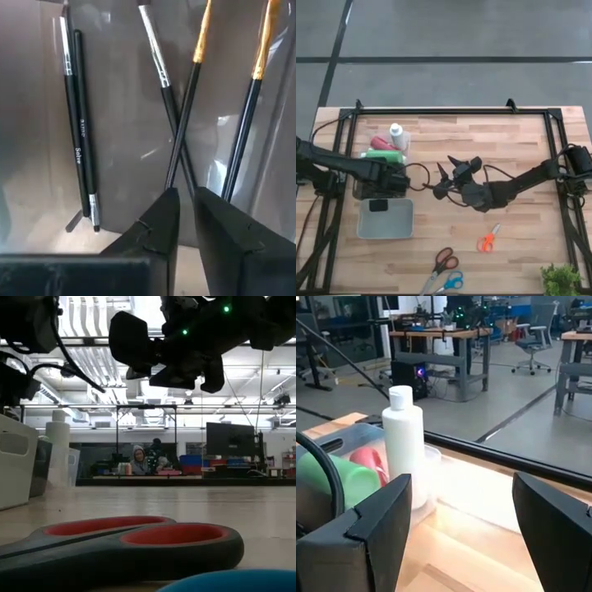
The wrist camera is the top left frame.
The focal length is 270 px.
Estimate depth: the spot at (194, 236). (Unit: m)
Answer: 0.202 metres
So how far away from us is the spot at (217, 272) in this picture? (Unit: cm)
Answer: 7.6 centimetres
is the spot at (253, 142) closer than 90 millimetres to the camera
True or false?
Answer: False
